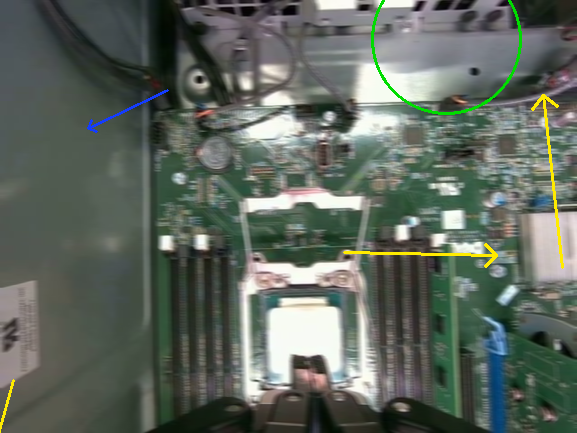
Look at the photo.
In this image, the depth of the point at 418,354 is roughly 8.4 inches.
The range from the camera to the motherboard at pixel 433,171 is 8.7 inches.
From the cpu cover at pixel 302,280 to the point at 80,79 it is 5.9 inches.
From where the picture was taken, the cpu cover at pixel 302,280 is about 8.3 inches away.
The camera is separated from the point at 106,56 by 6.1 inches.
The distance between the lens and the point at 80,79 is 6.0 inches.
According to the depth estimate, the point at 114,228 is 7.1 inches from the camera.
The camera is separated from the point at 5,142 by 4.4 inches.
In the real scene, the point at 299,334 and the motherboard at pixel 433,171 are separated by 5.0 inches, point to point.
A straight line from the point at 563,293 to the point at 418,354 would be 3.8 inches long.
